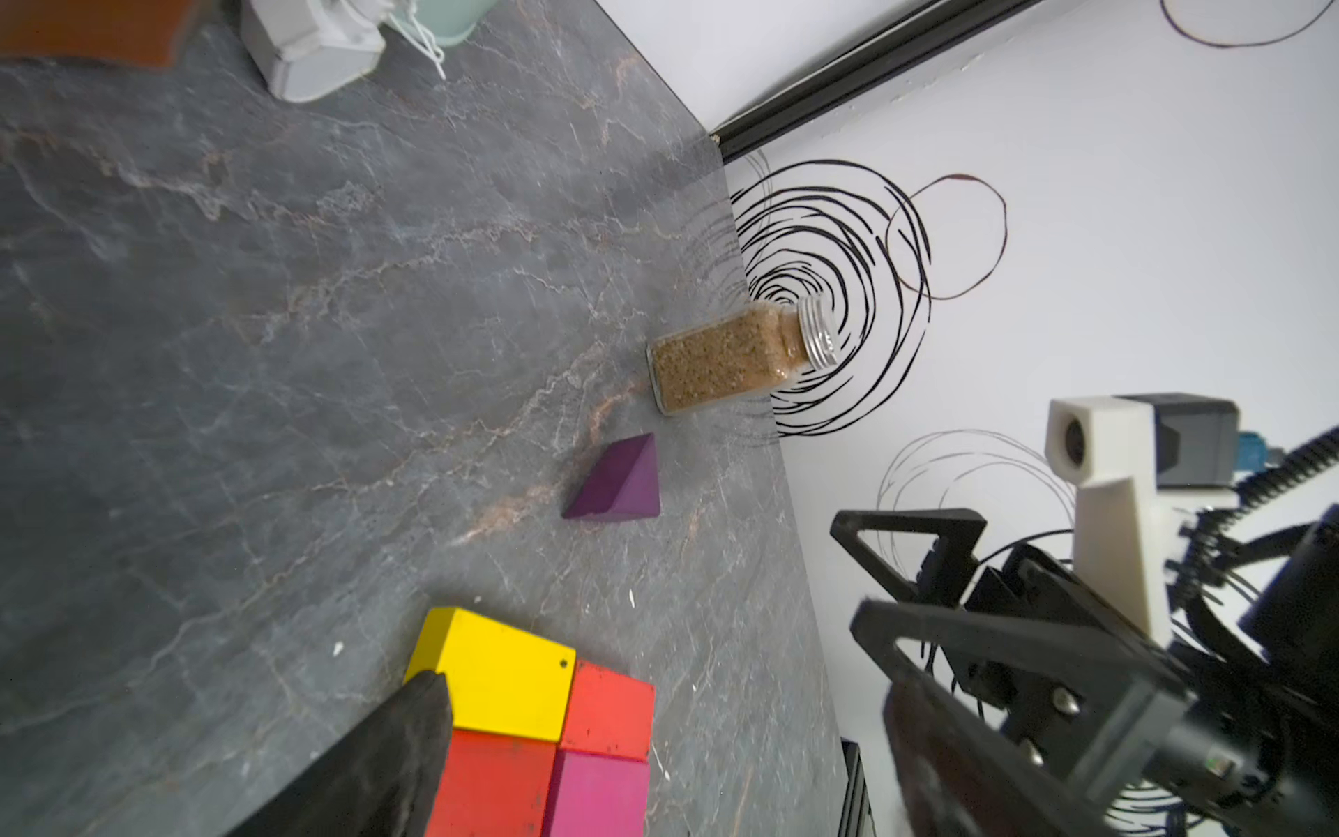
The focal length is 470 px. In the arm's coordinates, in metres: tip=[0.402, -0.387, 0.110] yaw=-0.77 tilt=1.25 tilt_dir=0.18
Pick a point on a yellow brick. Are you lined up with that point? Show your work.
Yellow brick: pixel (509, 672)
Where the gripper would land if lowered straight down: (380, 674)
Gap right in the image ~ 0.037 m
Gap up in the image ~ -0.001 m
Image right, in the arm's axes = (cos(yaw), sin(yaw)) = (cos(-0.77), sin(-0.77)) = (0.718, -0.696)
Image up, in the arm's axes = (-sin(yaw), cos(yaw)) = (0.696, 0.718)
Move = gap right * image right + gap up * image up = 0.037 * (0.718, -0.696) + (-0.001) * (0.696, 0.718) = (0.026, -0.026) m
New position = tip + move = (0.402, -0.387) + (0.026, -0.026) = (0.428, -0.413) m
Distance to move = sqrt(0.026**2 + (-0.026)**2) = 0.037 m
Lined up (within 0.02 m)? 0.037 >= 0.02, so no
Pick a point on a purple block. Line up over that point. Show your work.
Purple block: pixel (621, 492)
Where the gripper would land if lowered straight down: (380, 674)
Gap right in the image ~ 0.078 m
Gap up in the image ~ 0.067 m
Image right, in the arm's axes = (cos(yaw), sin(yaw)) = (cos(-0.77), sin(-0.77)) = (0.718, -0.696)
Image up, in the arm's axes = (-sin(yaw), cos(yaw)) = (0.696, 0.718)
Move = gap right * image right + gap up * image up = 0.078 * (0.718, -0.696) + 0.067 * (0.696, 0.718) = (0.103, -0.006) m
New position = tip + move = (0.402, -0.387) + (0.103, -0.006) = (0.505, -0.393) m
Distance to move = sqrt(0.103**2 + (-0.006)**2) = 0.103 m
Lined up before moving (within 0.02 m)? 0.103 >= 0.02, so no
